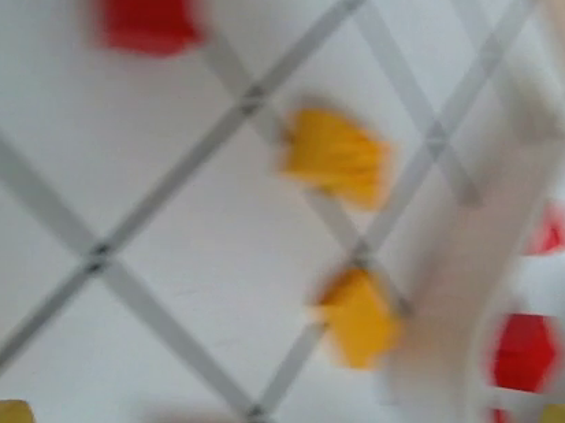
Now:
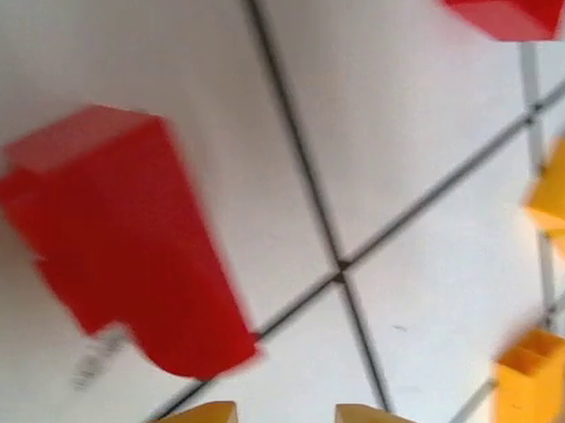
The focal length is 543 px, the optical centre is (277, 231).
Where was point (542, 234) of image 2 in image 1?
[314, 190]
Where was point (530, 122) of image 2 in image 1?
[250, 108]
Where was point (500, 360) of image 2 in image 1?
[318, 303]
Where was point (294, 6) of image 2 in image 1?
out of view
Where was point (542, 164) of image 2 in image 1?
[288, 135]
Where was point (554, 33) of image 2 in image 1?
[193, 40]
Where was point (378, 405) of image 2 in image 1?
[193, 361]
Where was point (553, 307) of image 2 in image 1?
[362, 247]
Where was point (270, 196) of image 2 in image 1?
[6, 216]
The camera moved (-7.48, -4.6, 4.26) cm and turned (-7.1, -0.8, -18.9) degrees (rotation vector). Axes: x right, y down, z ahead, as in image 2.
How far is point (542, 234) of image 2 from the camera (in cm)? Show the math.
In image 1: (314, 190)
Lens distortion: small
Corrected for the turn = (314, 190) rotated by (7.1, 0.8, 18.9) degrees = (345, 138)
Disparity in x = 345 - 542 = -197 px
Pixels from centre = 345 - 277 = 68 px
Depth = (focal length * move right - pixels from centre * move ahead) / disparity = (543 * (-7.48) - 68 * 4.26) / (-197) = (-4061.64 - 289.68) / (-197) = -4351.32 / (-197) = 22.1 cm
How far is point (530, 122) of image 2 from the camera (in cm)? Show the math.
In image 1: (250, 108)
Lens distortion: small
Corrected for the turn = (250, 108) rotated by (7.1, 0.8, 18.9) degrees = (311, 35)
Disparity in x = 311 - 530 = -219 px
Pixels from centre = 311 - 277 = 34 px
Depth = (focal length * move right - pixels from centre * move ahead) / disparity = (543 * (-7.48) - 34 * 4.26) / (-219) = (-4061.64 - 144.84) / (-219) = -4206.48 / (-219) = 19.2 cm
